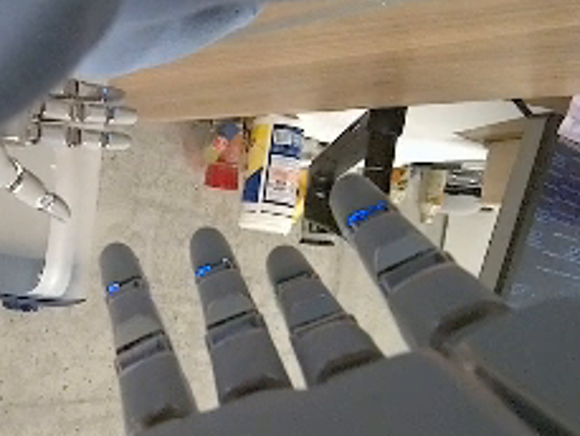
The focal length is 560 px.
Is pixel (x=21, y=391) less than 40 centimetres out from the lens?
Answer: no
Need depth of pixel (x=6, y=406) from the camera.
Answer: Looks like 89.7 centimetres.
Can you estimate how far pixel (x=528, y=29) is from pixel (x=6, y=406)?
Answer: Close to 88.9 centimetres.
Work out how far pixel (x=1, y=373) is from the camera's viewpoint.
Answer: 88.7 centimetres.
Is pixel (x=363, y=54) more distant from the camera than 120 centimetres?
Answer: no
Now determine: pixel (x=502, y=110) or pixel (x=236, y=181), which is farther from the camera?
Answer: Pixel (x=236, y=181) is further.
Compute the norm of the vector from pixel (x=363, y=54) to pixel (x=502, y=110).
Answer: About 46.9 centimetres.
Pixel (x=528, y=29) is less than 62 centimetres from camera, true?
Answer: yes
